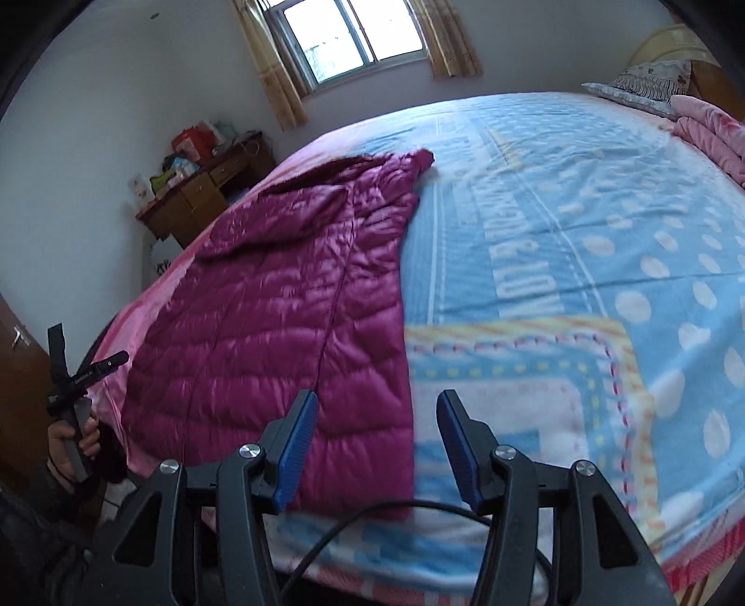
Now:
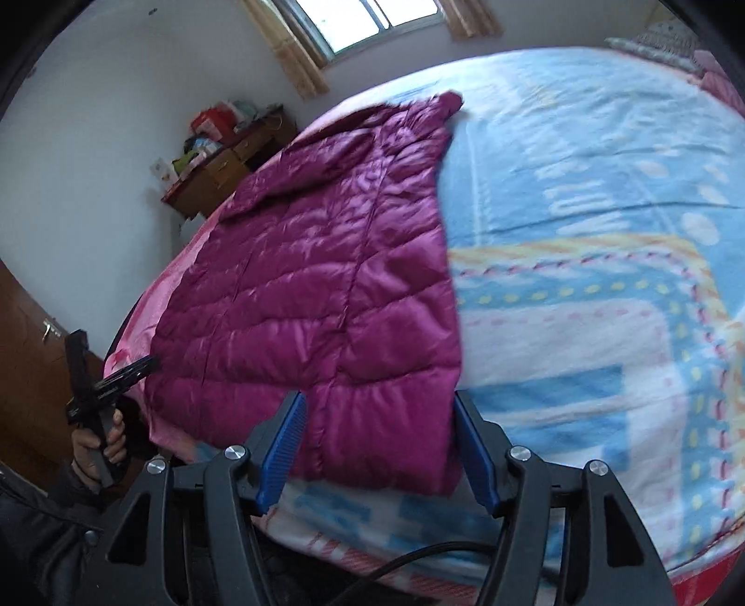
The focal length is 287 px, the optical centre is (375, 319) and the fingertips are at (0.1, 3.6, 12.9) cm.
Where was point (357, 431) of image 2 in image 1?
[330, 475]
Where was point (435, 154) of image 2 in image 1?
[401, 224]
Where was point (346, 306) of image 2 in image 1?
[318, 371]
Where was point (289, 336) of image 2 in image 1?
[269, 392]
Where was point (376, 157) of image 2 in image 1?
[347, 217]
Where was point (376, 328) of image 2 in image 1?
[344, 393]
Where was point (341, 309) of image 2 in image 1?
[313, 372]
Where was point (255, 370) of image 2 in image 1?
[239, 420]
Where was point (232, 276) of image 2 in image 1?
[212, 322]
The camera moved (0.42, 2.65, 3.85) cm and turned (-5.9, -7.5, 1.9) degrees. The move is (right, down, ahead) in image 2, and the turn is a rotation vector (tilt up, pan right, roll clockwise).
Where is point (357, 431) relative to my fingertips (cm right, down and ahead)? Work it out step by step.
In image 1: (330, 475)
Lens distortion: too large to triangulate
Depth ≈ 11.8 cm
Right of the camera ≈ -0.8 cm
Down from the camera ≈ 4.9 cm
From the fingertips = (right, down, depth) - fingertips = (-0.8, 4.9, 11.8) - (0.1, 3.6, 12.9) = (-0.9, 1.3, -1.1) cm
Between the fingers? yes
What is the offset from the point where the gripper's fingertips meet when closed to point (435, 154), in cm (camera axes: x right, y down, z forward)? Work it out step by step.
In image 1: (401, 224)
Lens distortion: too large to triangulate
Depth ≈ 23.7 cm
Right of the camera ≈ 5.7 cm
Down from the camera ≈ -15.6 cm
From the fingertips = (right, down, depth) - fingertips = (5.7, -15.6, 23.7) - (0.1, 3.6, 12.9) = (5.6, -19.2, 10.8) cm
Between the fingers? no
